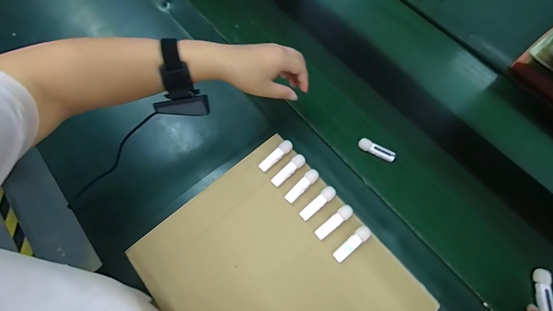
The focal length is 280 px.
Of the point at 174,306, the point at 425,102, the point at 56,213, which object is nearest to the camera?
the point at 174,306

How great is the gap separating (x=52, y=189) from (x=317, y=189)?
4.055ft

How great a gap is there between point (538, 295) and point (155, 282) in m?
0.562

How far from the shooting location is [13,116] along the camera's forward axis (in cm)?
26.4

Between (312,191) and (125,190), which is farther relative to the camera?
(125,190)

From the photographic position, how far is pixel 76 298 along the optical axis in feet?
0.793

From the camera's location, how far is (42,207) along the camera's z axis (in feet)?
3.809

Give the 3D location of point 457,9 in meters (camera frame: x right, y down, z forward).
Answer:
(0.423, -0.342, 0.650)

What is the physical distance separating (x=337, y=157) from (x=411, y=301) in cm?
24.2

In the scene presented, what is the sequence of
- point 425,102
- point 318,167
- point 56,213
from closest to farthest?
1. point 318,167
2. point 425,102
3. point 56,213

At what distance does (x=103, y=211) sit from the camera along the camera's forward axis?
1.600 feet

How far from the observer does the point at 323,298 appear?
393 mm

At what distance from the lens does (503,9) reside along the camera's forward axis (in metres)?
0.652

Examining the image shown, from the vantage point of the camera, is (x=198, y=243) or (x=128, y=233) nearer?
(x=198, y=243)

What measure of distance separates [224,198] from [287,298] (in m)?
0.173

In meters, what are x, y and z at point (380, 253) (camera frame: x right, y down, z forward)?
(0.151, 0.141, 0.402)

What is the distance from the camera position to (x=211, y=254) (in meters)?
0.418

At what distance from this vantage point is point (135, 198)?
0.509 m

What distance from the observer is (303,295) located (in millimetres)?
396

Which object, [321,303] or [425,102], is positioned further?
[425,102]

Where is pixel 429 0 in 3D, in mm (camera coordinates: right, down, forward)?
(372, -378, 677)

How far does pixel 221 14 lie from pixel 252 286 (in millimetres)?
550

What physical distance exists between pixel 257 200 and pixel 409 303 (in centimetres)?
25.7
